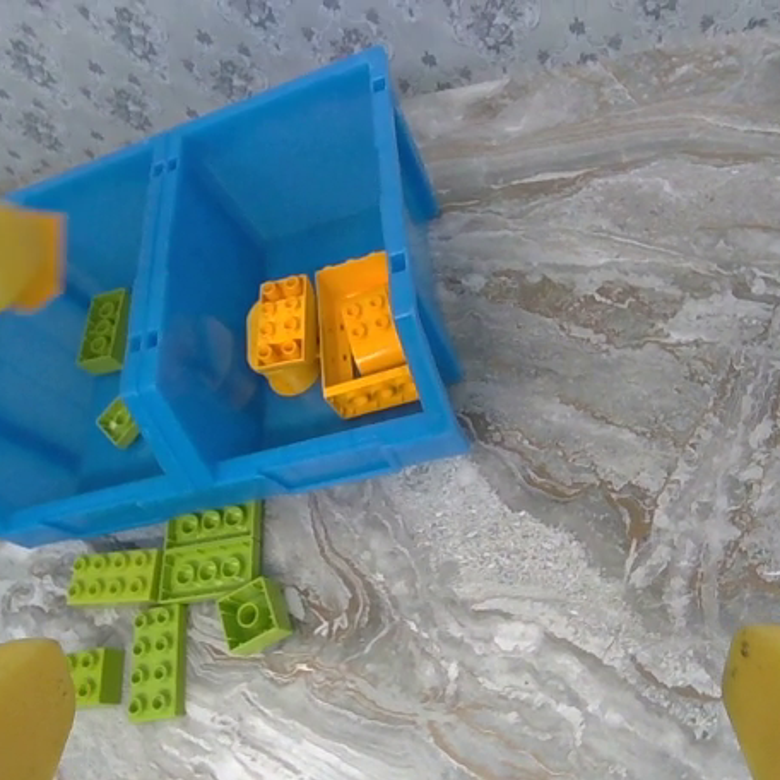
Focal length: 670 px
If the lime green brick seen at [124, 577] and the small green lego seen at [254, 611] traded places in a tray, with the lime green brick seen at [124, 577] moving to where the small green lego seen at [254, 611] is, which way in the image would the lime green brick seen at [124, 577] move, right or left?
right
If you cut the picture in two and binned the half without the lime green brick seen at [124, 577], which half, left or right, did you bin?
right
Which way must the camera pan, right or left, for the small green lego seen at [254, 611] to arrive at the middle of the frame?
left
